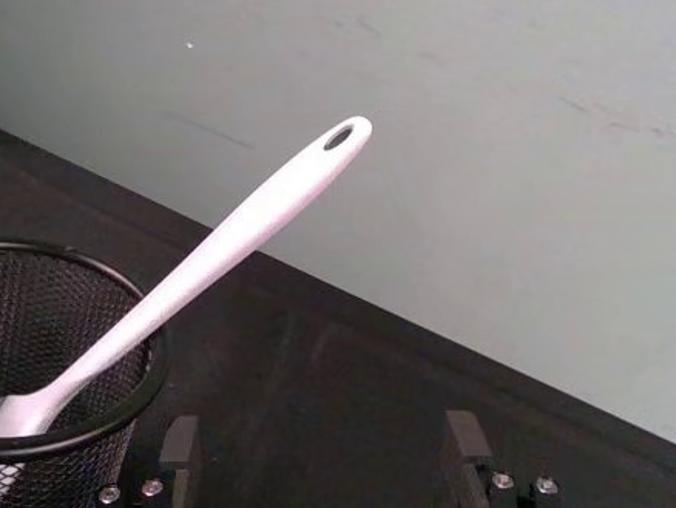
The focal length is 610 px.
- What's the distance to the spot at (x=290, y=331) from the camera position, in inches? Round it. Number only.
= 15
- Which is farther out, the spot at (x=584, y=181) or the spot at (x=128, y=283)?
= spot at (x=584, y=181)
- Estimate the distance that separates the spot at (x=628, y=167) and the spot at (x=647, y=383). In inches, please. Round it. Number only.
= 11
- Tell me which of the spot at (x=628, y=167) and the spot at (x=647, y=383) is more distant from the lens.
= spot at (x=647, y=383)
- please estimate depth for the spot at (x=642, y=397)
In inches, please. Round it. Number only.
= 31
